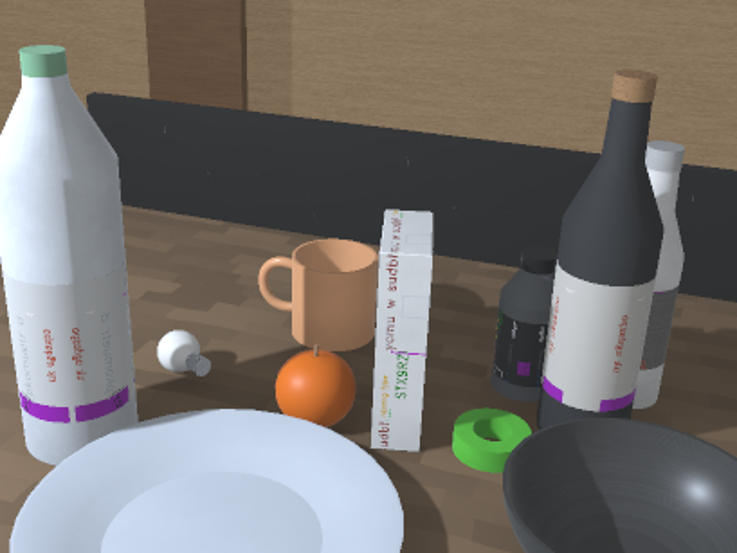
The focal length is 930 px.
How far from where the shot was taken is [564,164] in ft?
3.605

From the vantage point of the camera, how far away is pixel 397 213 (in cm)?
75.0

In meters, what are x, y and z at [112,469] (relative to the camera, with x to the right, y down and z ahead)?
(-0.191, 0.144, 0.692)

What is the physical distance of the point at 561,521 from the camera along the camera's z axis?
66.5cm

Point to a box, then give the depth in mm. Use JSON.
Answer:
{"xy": [402, 328], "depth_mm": 702}

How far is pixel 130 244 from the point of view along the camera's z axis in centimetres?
110.7

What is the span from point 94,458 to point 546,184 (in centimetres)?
64.4

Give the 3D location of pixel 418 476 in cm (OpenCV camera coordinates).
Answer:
(3.9, 15.5, 72.0)

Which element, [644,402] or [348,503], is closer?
[348,503]

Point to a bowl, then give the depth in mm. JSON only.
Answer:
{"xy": [644, 519], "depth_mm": 674}

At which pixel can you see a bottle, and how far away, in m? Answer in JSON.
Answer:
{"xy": [606, 271], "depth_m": 0.690}

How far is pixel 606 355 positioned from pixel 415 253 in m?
0.173

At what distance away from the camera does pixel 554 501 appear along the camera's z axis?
0.672 metres

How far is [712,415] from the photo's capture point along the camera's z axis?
815 millimetres

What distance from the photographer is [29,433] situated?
28.21 inches

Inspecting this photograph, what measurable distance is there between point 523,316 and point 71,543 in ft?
1.306

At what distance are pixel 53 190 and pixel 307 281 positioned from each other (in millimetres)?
299

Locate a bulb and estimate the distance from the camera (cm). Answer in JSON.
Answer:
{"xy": [182, 353], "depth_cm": 82.3}

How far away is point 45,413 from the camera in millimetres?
696
